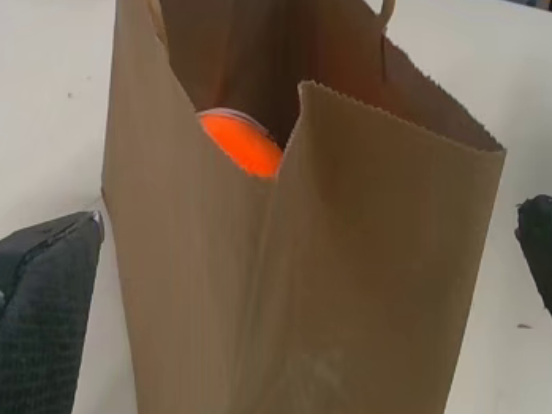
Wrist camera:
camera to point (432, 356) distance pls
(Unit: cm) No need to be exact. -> ~17 cm
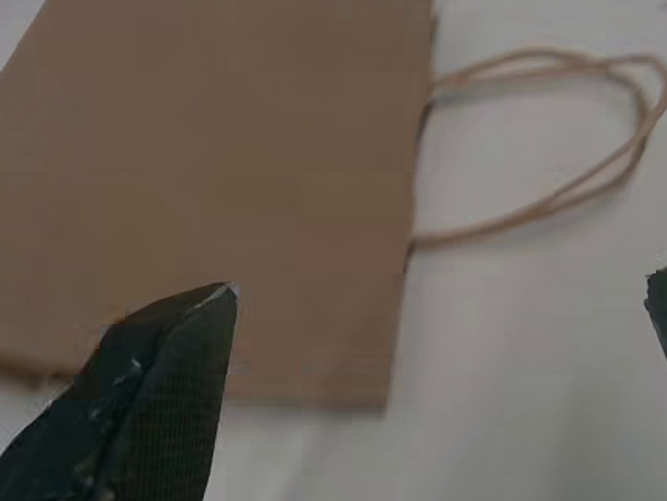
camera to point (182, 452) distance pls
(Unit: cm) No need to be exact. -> ~8 cm
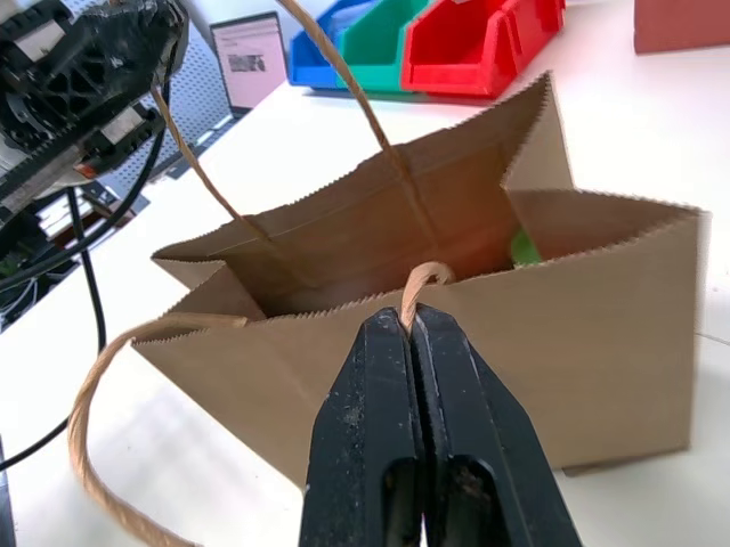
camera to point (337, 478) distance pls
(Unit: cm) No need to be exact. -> ~6 cm
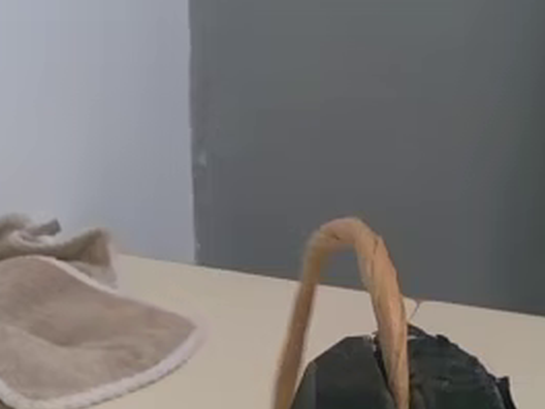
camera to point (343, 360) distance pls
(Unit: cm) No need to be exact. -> ~8 cm
